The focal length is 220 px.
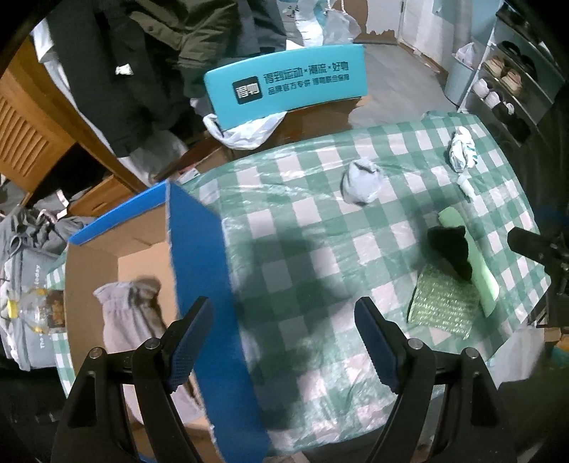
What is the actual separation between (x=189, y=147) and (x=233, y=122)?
38.6 cm

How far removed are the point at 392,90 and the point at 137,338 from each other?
130.0 cm

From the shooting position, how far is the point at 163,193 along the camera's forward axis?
0.178 meters

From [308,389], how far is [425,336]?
0.513ft

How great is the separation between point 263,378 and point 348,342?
106mm

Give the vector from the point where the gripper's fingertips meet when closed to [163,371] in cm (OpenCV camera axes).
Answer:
(-4.3, 1.3, -7.1)

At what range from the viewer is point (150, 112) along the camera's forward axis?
1.191 ft

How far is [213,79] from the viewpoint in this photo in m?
0.307

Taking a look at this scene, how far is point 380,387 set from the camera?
19.5 cm

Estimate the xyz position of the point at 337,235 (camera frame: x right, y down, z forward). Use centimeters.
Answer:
(6.7, -0.6, 26.7)

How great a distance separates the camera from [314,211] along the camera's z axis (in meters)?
0.276

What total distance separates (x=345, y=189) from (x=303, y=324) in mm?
170

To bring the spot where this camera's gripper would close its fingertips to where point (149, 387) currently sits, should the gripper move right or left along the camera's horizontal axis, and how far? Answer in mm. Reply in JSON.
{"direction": "left", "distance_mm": 42}

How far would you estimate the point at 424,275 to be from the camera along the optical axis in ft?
0.773

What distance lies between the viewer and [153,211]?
19.9 centimetres

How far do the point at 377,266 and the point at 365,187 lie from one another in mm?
98

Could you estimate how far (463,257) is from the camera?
214 millimetres

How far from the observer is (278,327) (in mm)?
232

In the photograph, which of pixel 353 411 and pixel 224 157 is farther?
pixel 224 157

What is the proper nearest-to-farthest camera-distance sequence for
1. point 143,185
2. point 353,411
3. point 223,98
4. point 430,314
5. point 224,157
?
1. point 353,411
2. point 430,314
3. point 223,98
4. point 224,157
5. point 143,185

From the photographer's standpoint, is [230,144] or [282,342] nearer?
[282,342]

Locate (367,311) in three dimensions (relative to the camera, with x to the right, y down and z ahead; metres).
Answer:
(0.039, 0.033, 0.092)

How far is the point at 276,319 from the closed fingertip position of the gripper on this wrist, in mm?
118

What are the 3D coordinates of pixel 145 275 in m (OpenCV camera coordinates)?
(-0.205, 0.052, 0.276)

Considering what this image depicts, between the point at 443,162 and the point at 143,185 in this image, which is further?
the point at 143,185

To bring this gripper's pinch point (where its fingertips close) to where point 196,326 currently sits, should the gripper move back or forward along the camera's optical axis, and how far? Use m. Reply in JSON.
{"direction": "back", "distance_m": 0.043}

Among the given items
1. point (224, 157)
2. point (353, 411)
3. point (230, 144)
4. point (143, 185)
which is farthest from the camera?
point (143, 185)
